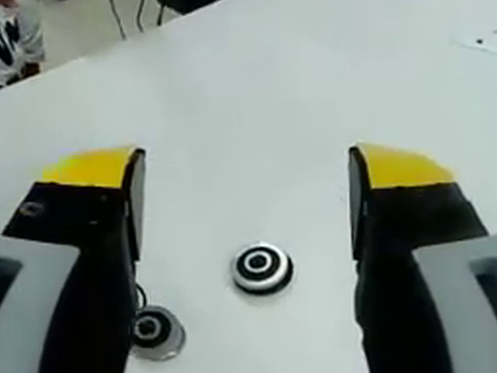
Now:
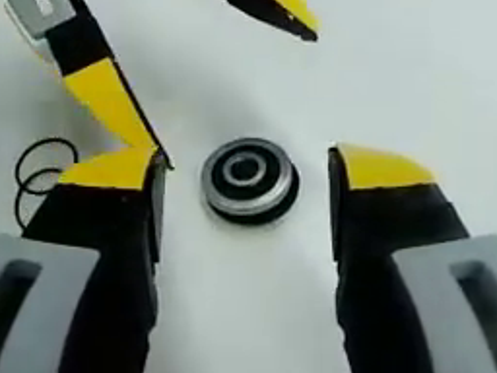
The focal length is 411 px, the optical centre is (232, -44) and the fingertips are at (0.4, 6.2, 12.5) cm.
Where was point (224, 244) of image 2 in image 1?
[246, 310]
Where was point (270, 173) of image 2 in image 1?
[275, 263]
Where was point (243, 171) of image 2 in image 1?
[257, 263]
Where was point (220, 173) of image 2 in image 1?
[242, 265]
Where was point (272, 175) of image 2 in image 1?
[276, 264]
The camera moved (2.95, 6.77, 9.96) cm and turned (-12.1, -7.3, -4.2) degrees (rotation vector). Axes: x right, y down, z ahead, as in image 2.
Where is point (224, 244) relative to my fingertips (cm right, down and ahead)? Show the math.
In image 1: (246, 310)
Lens distortion: too large to triangulate
Depth ≈ 14.8 cm
Right of the camera ≈ -0.4 cm
Down from the camera ≈ 12.6 cm
From the fingertips = (right, down, depth) − fingertips = (-0.4, 12.6, 14.8) − (0.4, 6.2, 12.5) = (-0.8, 6.4, 2.3) cm
If I closed now, would that point be between the fingertips? no
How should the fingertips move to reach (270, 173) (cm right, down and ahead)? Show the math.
In image 1: (275, 263)
Lens distortion: significant, but it mostly cancels in the depth
Without the rotation = (275, 263) rotated by (12.1, 7.3, 4.2) degrees = (303, 152)
Parallax in x = 303 − 270 = 33 px
Pixels from centre = 303 − 232 = 71 px
Depth = (focal length × move right − pixels from centre × move ahead) ÷ parallax = (411 × 2.95 − 71 × 9.96) ÷ 33 = (1212.45 − 707.16) ÷ 33 = 505.29 ÷ 33 = 15.3 cm
Right of the camera ≈ 1.6 cm
Down from the camera ≈ 9.0 cm
From the fingertips = (right, down, depth) − fingertips = (1.6, 9.0, 15.3) − (0.4, 6.2, 12.5) = (1.2, 2.8, 2.8) cm
If I closed now, would that point be between the fingertips? no
